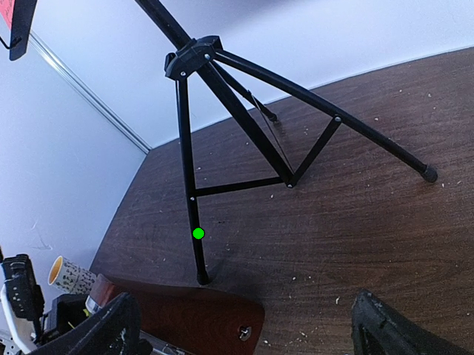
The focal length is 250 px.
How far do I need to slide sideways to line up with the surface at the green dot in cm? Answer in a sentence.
The lateral offset of the surface at the green dot from the gripper fingertips is 6.0 centimeters to the left.

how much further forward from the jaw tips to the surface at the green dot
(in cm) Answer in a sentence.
The axial distance from the jaws to the surface at the green dot is 21.0 centimeters.

